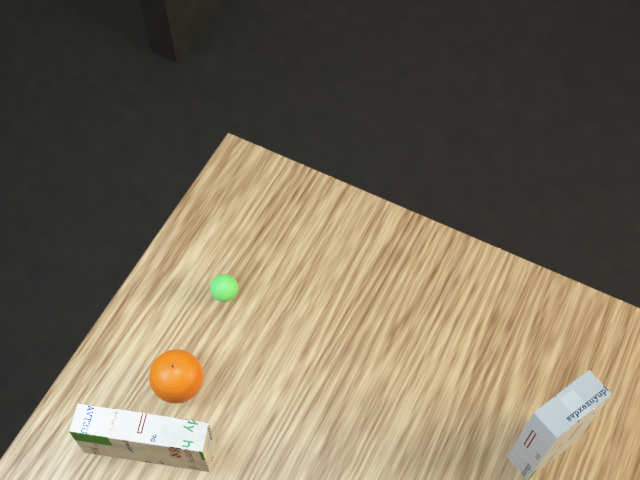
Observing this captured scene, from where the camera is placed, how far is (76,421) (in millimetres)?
1143

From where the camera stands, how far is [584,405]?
1062 mm

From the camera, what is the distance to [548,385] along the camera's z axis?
125.8 centimetres

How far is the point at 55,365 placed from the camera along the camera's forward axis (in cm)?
221.6

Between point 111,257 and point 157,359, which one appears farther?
point 111,257

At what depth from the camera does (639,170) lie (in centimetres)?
249.5

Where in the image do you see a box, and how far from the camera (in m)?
(558, 424), 1.051 m

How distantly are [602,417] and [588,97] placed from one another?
157.1cm

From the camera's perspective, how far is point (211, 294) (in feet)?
4.288

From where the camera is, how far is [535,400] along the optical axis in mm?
1248

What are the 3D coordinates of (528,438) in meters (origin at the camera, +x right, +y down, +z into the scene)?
(0.250, 0.238, 1.113)

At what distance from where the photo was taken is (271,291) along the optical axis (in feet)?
4.362

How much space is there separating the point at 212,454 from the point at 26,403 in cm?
111.7

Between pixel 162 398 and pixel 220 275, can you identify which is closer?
pixel 162 398

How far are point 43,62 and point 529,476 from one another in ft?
6.616

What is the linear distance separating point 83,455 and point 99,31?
180.9cm

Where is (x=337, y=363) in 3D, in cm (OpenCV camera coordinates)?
(2.4, 17.0, 127.5)

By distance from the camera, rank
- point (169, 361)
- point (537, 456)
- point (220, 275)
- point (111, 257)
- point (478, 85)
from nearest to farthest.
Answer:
point (537, 456), point (169, 361), point (220, 275), point (111, 257), point (478, 85)
